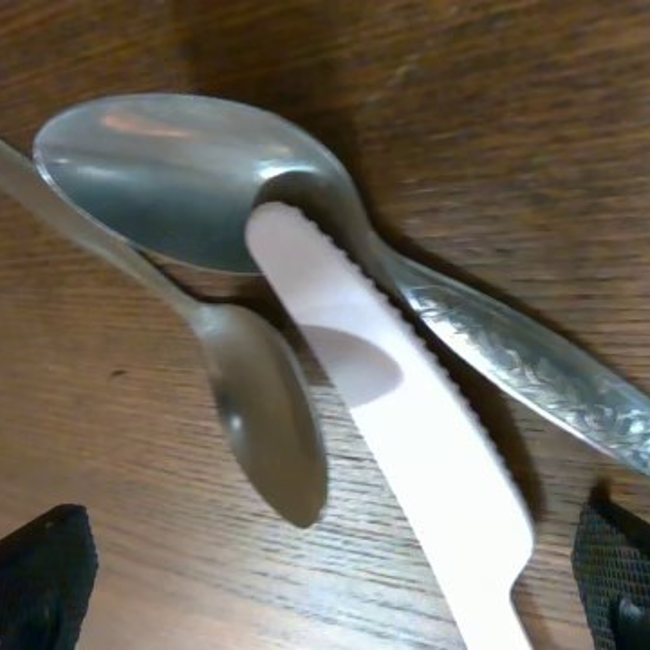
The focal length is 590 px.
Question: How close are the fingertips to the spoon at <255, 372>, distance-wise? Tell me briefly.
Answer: 3.0 centimeters from the fingertips.

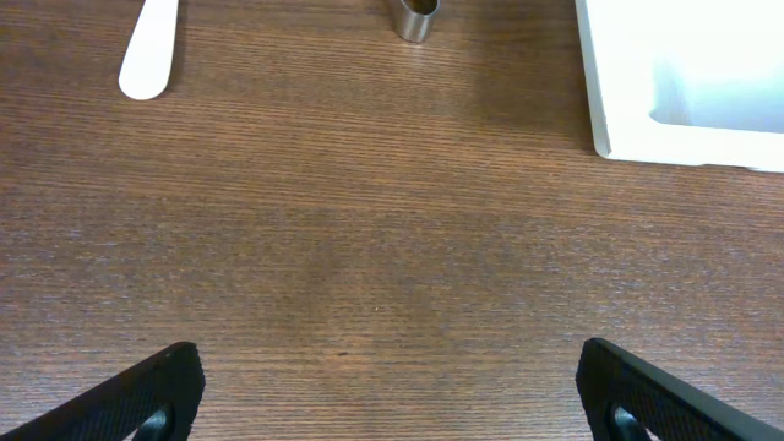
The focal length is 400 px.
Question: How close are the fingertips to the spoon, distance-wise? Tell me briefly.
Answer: 18.8 centimeters from the fingertips.

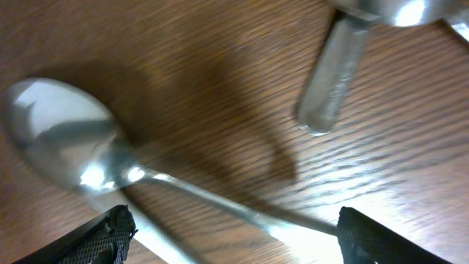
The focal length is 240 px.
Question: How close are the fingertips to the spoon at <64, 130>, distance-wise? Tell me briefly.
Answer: 8.2 centimeters from the fingertips.

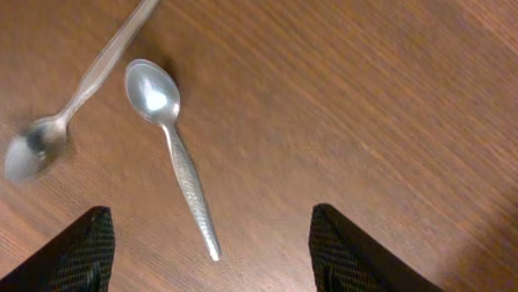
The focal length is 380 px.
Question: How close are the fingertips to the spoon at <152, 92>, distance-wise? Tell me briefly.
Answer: 12.9 centimeters from the fingertips.

